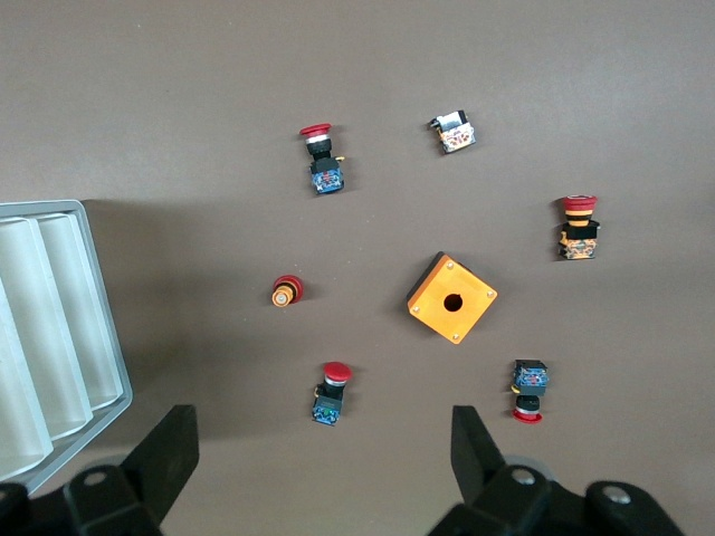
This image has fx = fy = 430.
<question>Is distance camera to the point at [397, 180] smaller than 33 cm? Answer in JSON.</question>
<answer>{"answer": false}</answer>
<question>Using depth, how far is the point at [587, 443] from the point at [698, 415]? Answer in cm. A rough figure will do. Answer in JSON.</question>
<answer>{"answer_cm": 15}</answer>
<question>the depth at the point at [698, 415]? Answer in cm. A rough figure will do. Answer in JSON.</question>
<answer>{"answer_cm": 58}</answer>
<question>Where along the depth axis is the point at [415, 197], counting from the camera? Answer in cm. A rough figure will do. Answer in JSON.</question>
<answer>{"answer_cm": 53}</answer>
